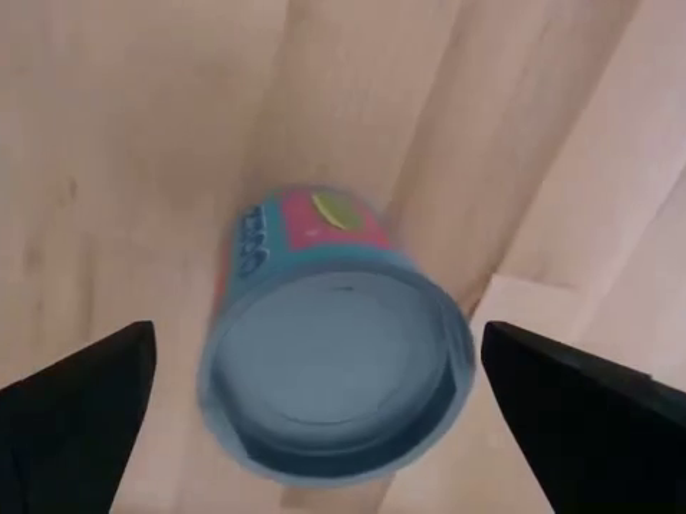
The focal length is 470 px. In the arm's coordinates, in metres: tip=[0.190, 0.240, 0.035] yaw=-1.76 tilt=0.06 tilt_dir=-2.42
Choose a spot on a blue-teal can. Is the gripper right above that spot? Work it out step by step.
Blue-teal can: pixel (332, 330)
Where the gripper would land: (329, 338)
Error right in the picture ≈ 0.000 m
Error up in the picture ≈ 0.003 m
Picture right, in the arm's axes = (cos(yaw), sin(yaw)) = (cos(-1.76), sin(-1.76)) = (-0.188, -0.982)
Picture up, in the arm's axes = (-sin(yaw), cos(yaw)) = (0.982, -0.188)
Move = error right × picture right + error up × picture up = 0.000 × (-0.188, -0.982) + 0.003 × (0.982, -0.188) = (0.003, -0.001) m
New position = tip + move = (0.190, 0.240) + (0.003, -0.001) = (0.193, 0.239) m
Length of the move = √(0.003² + (-0.001)²) = 0.003 m
Lined up (within 0.02 m)? 0.003 < 0.02, so yes
